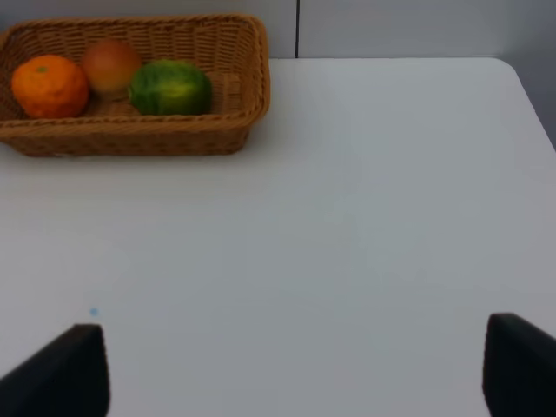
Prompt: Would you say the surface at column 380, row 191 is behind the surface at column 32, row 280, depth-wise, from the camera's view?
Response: Yep

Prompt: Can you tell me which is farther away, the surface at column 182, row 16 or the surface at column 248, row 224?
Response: The surface at column 182, row 16

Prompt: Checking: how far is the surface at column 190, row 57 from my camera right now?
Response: 638 mm

